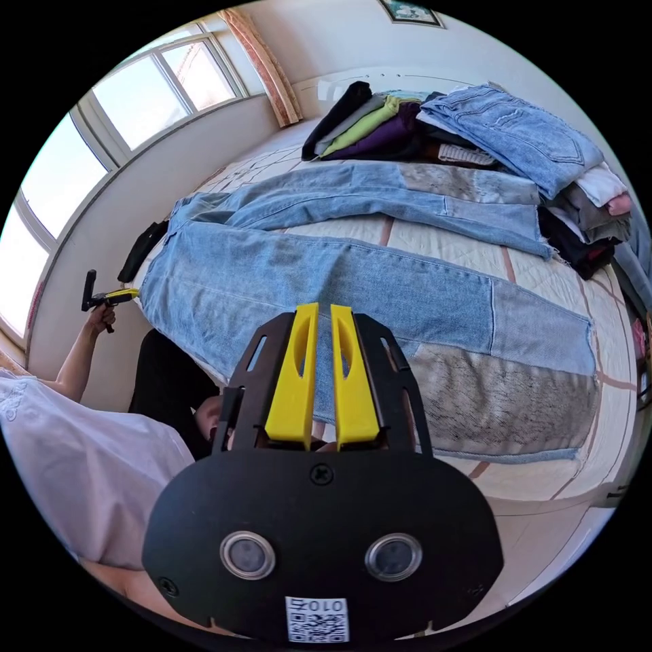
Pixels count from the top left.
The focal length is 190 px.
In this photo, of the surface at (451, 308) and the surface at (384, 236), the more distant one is the surface at (384, 236).
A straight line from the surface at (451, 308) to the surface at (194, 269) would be 428mm long.
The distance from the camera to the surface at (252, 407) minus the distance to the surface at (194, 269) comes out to -249mm.
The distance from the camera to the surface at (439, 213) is 229mm.
